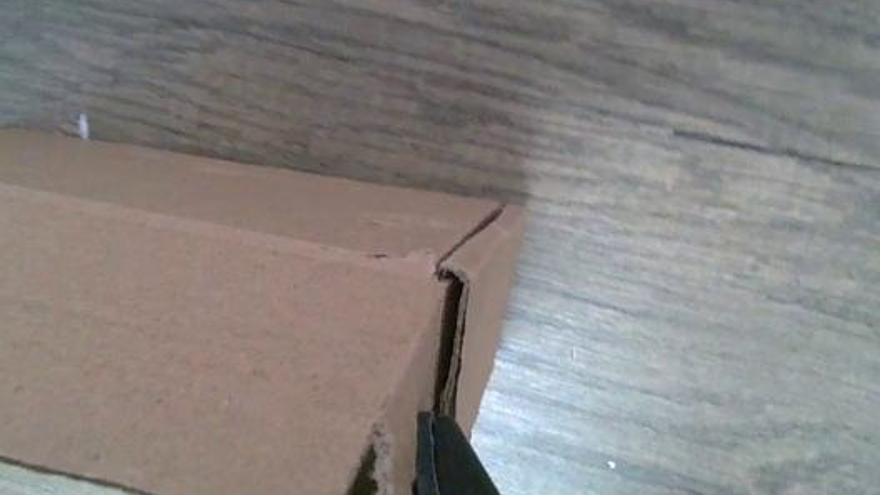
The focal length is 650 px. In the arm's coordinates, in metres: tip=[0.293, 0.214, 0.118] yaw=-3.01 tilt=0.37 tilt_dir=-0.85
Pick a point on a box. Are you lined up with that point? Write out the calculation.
Box: at (202, 334)
Going straight down, the gripper lands at: (407, 453)
Error right in the image ≈ -0.024 m
Error up in the image ≈ 0.021 m
Image right, in the arm's axes = (cos(yaw), sin(yaw)) = (cos(-3.01), sin(-3.01)) = (-0.991, -0.131)
Image up, in the arm's axes = (-sin(yaw), cos(yaw)) = (0.131, -0.991)
Move = error right * image right + error up * image up = -0.024 * (-0.991, -0.131) + 0.021 * (0.131, -0.991) = (0.027, -0.018) m
Goal = tip + move = (0.293, 0.214) + (0.027, -0.018) = (0.320, 0.196) m
Distance to move = sqrt(0.027^2 + (-0.018)^2) = 0.032 m
Lined up (within 0.02 m)? 0.032 >= 0.02, so no
